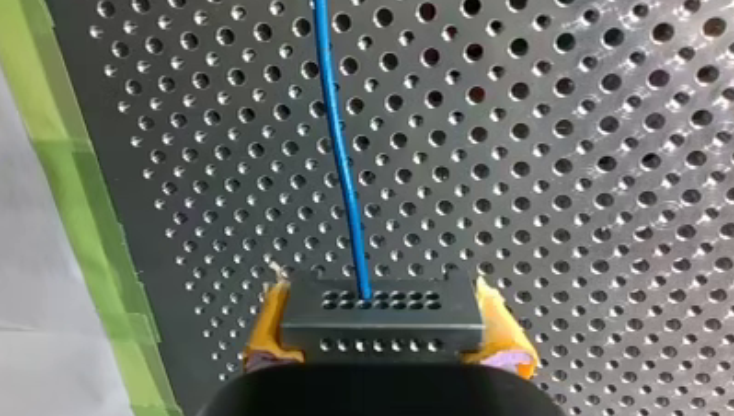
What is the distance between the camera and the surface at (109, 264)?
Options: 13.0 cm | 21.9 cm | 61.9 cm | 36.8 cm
36.8 cm
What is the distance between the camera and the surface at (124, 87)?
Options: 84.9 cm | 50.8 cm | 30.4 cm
30.4 cm
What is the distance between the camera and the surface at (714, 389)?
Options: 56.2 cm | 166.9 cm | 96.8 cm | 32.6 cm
32.6 cm
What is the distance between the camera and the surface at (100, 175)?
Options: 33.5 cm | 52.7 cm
33.5 cm
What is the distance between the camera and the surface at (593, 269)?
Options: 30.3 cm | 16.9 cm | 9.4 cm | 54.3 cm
30.3 cm
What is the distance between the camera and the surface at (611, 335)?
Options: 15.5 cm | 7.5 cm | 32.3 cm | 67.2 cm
32.3 cm
